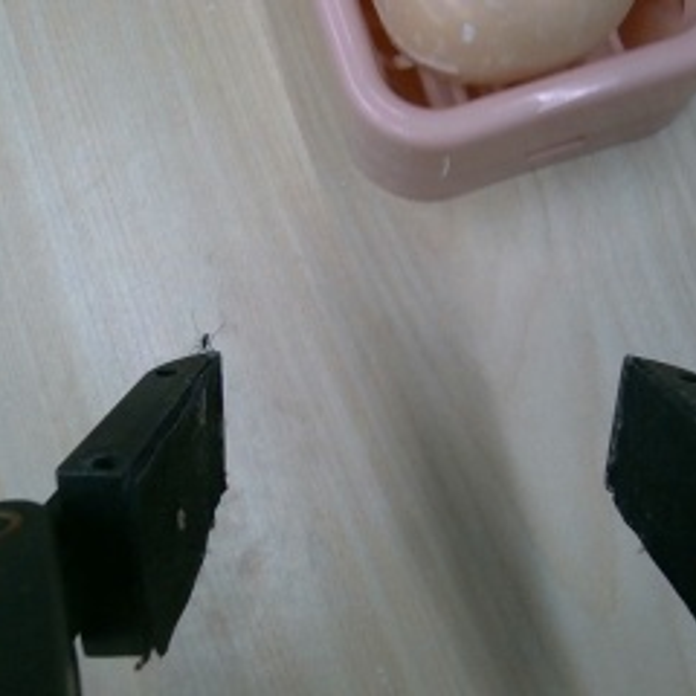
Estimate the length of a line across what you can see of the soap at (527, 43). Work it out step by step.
Real size ≈ 4.0 cm
Endpoints: (392, 43), (601, 43)
Apparent size = 601 − 392 = 209 px
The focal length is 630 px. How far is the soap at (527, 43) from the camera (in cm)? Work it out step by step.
Depth = focal length × real size ÷ apparent size = 630 × 4.0 ÷ 209 = 12.1 cm
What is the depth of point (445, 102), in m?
0.128
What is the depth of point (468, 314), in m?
0.154
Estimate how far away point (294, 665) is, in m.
0.156
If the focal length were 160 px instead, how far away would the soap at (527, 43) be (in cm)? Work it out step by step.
Depth = focal length × real size ÷ apparent size = 160 × 4.0 ÷ 209 = 3.1 cm
